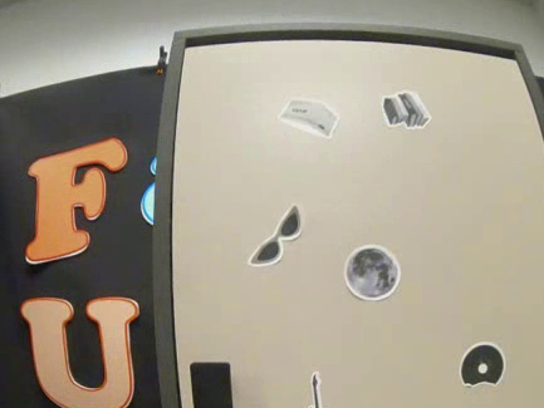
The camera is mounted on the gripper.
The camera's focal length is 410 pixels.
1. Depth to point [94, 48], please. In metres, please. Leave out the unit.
1.545
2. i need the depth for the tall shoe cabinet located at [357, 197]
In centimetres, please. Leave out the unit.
33.0
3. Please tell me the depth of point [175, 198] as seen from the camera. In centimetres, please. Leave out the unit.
34.0
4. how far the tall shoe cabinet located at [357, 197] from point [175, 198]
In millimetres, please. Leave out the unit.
150
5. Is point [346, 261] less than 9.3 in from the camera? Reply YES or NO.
NO
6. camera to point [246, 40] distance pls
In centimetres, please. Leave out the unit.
38.9
